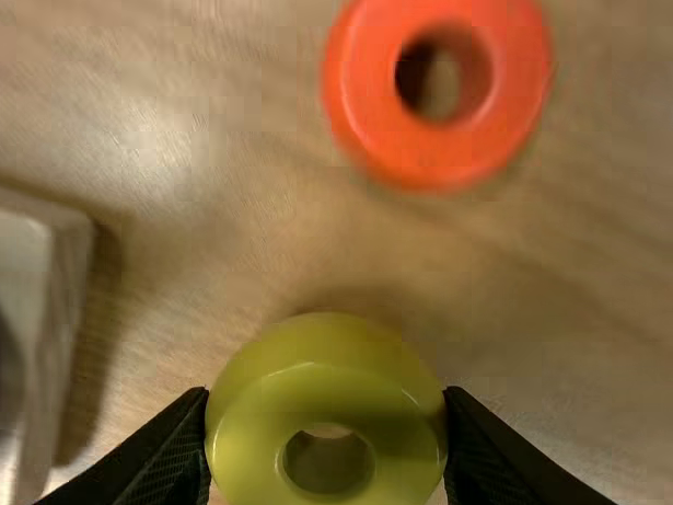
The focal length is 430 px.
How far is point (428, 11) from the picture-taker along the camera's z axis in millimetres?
72

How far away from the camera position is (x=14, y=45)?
3.66 inches

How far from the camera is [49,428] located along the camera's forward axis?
104mm

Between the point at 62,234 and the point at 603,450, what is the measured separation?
0.143 meters

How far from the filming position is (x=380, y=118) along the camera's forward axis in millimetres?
76

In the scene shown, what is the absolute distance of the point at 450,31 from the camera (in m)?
0.074

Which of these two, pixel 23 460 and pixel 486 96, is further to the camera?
pixel 23 460

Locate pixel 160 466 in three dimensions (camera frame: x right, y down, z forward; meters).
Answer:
(-0.029, 0.035, 0.067)

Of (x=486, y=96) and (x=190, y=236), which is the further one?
(x=190, y=236)

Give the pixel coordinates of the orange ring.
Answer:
(359, 90)

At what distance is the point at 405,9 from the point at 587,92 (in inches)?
1.91

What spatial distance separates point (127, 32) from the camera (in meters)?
0.092

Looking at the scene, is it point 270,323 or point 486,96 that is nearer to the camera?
point 486,96

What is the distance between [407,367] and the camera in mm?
83

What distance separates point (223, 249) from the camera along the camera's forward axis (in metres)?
0.103

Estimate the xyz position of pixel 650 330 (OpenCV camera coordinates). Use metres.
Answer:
(0.078, 0.019, 0.106)

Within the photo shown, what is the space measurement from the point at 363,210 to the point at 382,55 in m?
0.036

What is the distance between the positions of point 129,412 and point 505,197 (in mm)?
112

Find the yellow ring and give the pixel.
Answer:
(329, 369)
